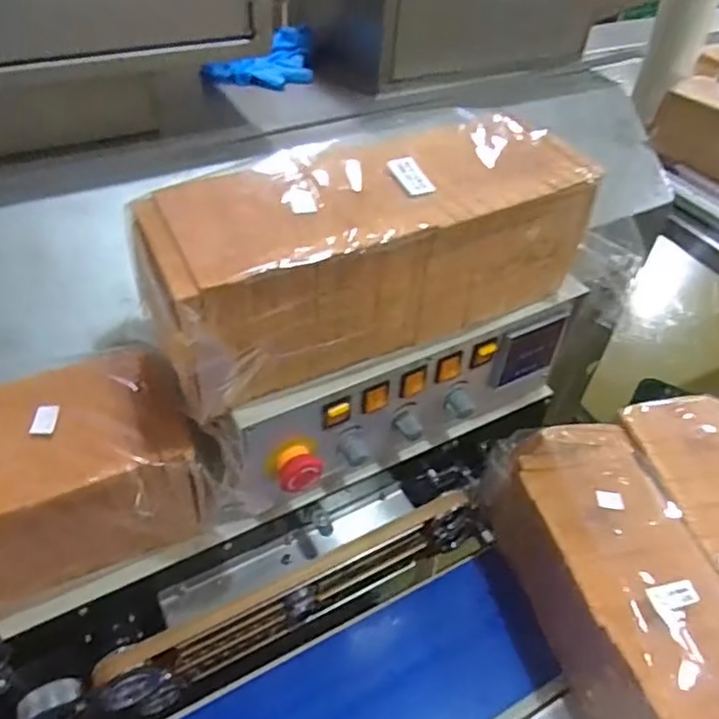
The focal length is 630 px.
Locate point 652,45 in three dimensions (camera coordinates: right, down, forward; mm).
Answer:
(574, -615, 1230)

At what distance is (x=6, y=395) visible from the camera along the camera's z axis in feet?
1.612

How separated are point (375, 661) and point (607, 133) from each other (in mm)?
711

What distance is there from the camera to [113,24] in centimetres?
98.5

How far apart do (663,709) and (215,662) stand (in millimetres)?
377

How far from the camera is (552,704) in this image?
0.574 meters

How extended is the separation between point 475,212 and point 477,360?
163 millimetres

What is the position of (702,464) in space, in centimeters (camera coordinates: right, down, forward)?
(33.7, 10.3, 61.7)

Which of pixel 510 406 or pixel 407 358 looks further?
pixel 510 406

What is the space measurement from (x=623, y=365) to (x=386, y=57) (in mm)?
2130

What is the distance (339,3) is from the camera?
44.92 inches

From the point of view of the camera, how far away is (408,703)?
1.934 feet

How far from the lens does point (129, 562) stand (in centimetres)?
52.1

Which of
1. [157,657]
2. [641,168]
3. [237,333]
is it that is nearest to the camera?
[237,333]

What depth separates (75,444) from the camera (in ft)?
1.512

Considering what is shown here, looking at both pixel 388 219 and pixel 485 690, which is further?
pixel 485 690

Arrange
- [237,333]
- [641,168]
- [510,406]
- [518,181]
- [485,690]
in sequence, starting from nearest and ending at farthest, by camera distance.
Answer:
[237,333] < [518,181] < [485,690] < [510,406] < [641,168]

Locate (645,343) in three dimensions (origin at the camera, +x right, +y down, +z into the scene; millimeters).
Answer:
(1124, -63, 2462)

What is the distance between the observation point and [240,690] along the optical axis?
58.2 cm

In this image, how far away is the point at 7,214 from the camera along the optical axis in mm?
523

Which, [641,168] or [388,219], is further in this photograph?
[641,168]

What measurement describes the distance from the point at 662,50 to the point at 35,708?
1436 mm

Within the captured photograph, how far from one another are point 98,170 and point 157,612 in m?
0.427
